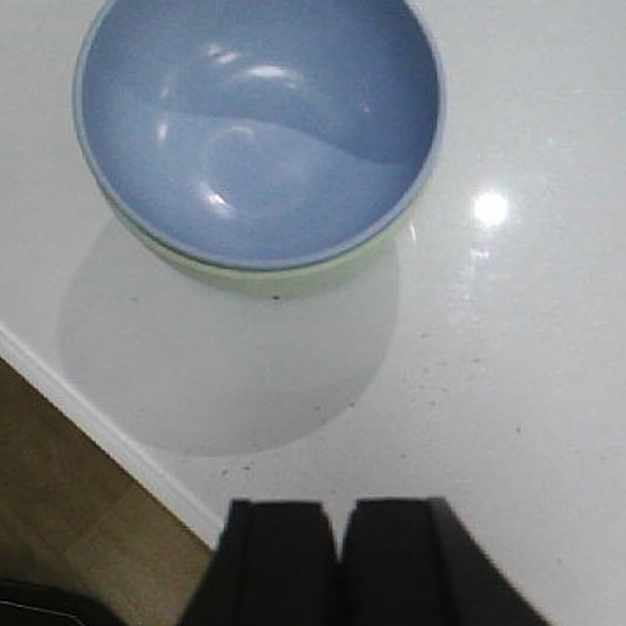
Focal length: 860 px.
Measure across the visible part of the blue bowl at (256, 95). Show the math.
True size: about 13.5 cm
Edge pixels: (74, 103), (441, 103)
Size in pixels = 441 - 74 = 367 px
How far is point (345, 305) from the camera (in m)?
0.362
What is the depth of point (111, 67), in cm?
32.7
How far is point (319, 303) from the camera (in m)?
0.363
